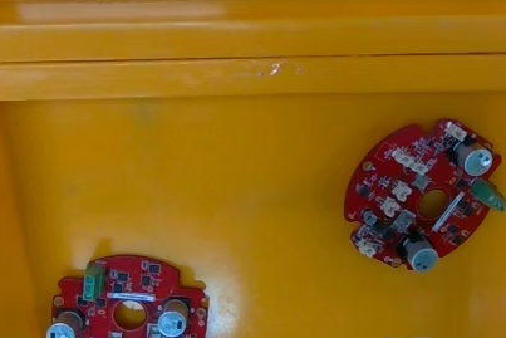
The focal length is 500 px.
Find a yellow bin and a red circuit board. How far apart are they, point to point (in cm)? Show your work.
Yellow bin: pixel (219, 73), depth ≈ 19.6 cm
Red circuit board: pixel (150, 284), depth ≈ 29.1 cm
Offset in the image plane ≈ 12.6 cm
Depth offset = 29.1 − 19.6 = 9.5 cm
Distance = √(offset in the image plane² + depth offset²) = √(12.6² + 9.5²) = 15.8 cm
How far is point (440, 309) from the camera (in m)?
0.311
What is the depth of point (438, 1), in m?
0.243
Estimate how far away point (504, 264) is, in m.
0.303
